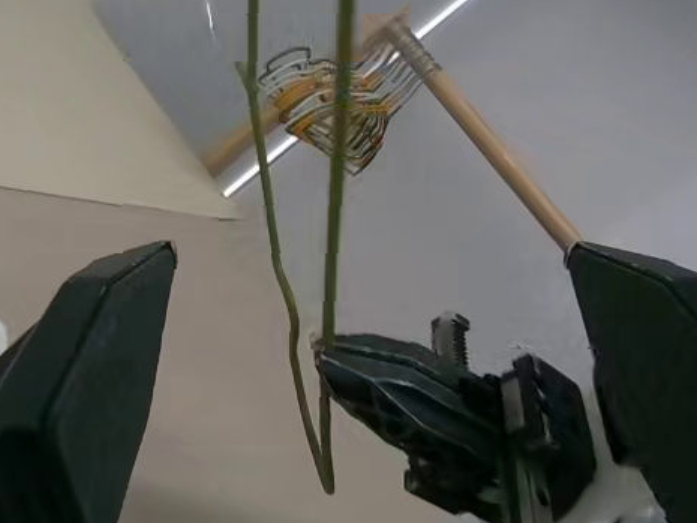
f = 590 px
Which has the larger distance to the camera, point x=405, y=24 or point x=65, y=336? Answer in a sentence.
Answer:
I'd go with point x=405, y=24.
Tell me if point x=105, y=504 is beyond 20 centimetres from the camera.
Answer:
no
distance from camera to point x=318, y=122? Answer in a sentence.
Answer:
The camera is 67.9 centimetres from point x=318, y=122.
What's the as-the-crow-flies distance from point x=0, y=185 to point x=42, y=352? Tell me briefly.
Answer:
approx 34.2 centimetres
